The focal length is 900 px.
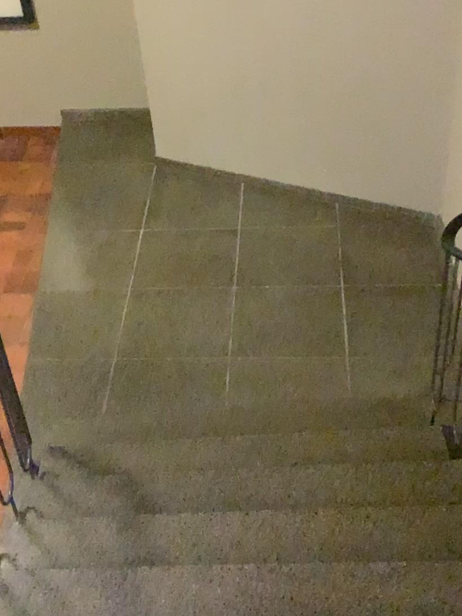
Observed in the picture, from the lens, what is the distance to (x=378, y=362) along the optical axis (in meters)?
4.35

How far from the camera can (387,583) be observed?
8.54 feet

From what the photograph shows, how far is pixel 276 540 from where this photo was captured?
9.53 ft

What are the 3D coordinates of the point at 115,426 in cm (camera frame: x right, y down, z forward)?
(-50, 51, 395)

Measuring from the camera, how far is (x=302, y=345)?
4515 mm

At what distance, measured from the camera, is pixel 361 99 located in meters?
4.89

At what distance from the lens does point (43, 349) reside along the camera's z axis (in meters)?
4.60

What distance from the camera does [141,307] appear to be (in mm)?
4835

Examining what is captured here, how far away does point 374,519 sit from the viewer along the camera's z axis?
3.00m

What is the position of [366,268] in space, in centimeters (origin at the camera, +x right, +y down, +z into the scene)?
(74, -21, 498)

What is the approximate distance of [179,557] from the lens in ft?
9.26

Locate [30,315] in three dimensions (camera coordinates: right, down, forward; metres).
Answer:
(-1.07, 0.04, 4.82)
